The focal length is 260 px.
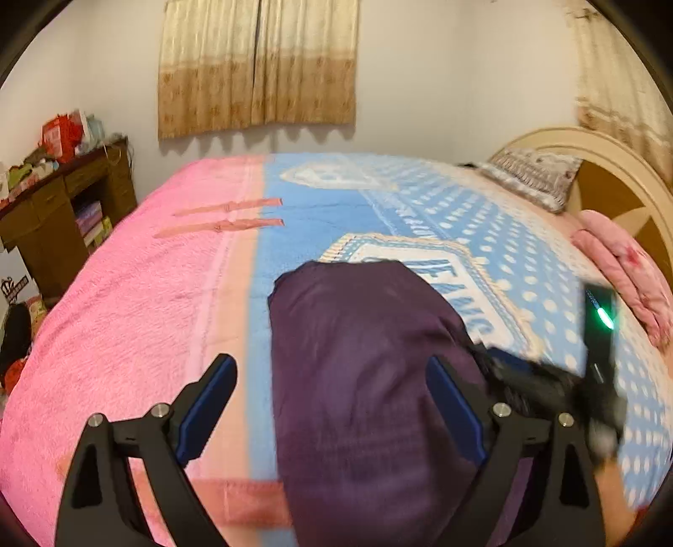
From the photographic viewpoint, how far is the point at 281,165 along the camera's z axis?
882 mm

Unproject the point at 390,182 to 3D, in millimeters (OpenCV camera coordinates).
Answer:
(198, -355, 803)

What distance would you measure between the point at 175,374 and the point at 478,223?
75.9 centimetres

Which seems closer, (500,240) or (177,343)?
(177,343)

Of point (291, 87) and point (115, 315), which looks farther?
point (291, 87)

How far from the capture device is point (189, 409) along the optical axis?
0.074 m

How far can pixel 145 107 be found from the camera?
1.163 metres

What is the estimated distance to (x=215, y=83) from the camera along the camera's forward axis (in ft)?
3.976

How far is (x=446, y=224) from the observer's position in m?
0.592

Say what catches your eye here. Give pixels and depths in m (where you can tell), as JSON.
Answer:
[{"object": "cluttered wooden desk", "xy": [63, 202]}, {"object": "rolled pink blanket", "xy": [619, 272]}, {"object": "curved headboard", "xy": [610, 168]}, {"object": "bed", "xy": [147, 295], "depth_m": 0.327}, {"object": "patterned pillow", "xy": [534, 177], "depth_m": 0.999}, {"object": "dark purple padded jacket", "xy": [358, 358]}]

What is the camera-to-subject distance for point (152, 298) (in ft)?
1.059

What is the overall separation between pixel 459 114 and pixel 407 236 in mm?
1926

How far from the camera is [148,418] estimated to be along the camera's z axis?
0.065 metres

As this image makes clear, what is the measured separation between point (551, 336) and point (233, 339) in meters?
0.495

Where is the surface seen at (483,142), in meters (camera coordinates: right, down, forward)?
(1.124, -1.087, 1.450)

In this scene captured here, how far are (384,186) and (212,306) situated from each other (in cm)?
65.2

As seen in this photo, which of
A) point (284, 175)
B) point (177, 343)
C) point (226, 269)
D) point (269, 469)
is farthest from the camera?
point (284, 175)

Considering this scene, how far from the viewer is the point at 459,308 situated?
14.14 inches
